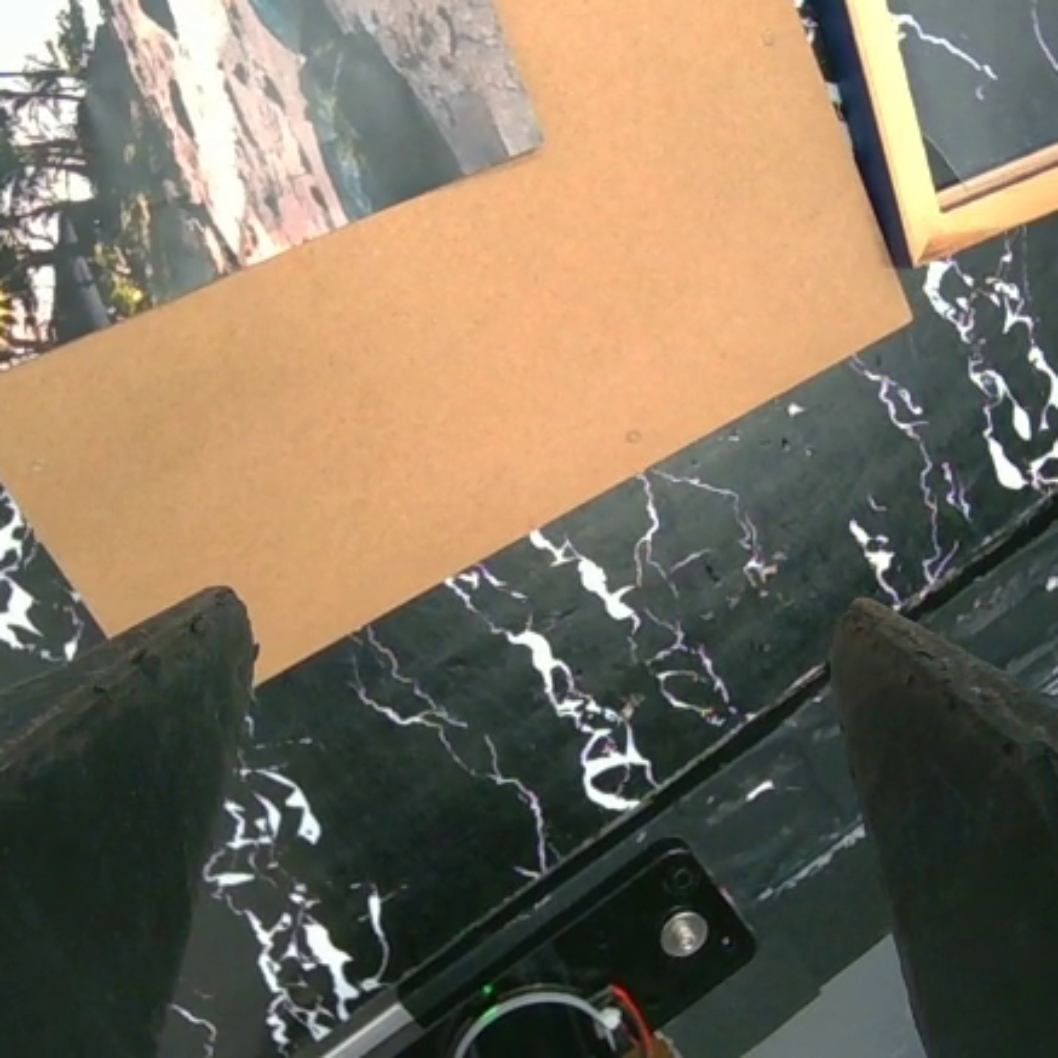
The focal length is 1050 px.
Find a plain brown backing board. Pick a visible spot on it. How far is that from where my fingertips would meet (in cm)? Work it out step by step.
Where the fingertips would meet: at (538, 612), depth ≈ 14.9 cm
Plain brown backing board: at (313, 434), depth ≈ 34.7 cm
Forward = object depth - fingertip depth = 34.7 - 14.9 = 19.8 cm
Right of the fingertips ≈ -7.8 cm
Down from the fingertips ≈ -3.5 cm
Straight-line distance = sqrt(forward^2 + right^2 + down^2) = sqrt(19.8^2 + (-7.8)^2 + (-3.5)^2) = 21.6 cm
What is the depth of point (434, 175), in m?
0.336
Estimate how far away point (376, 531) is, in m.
0.359
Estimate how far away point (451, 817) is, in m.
0.395
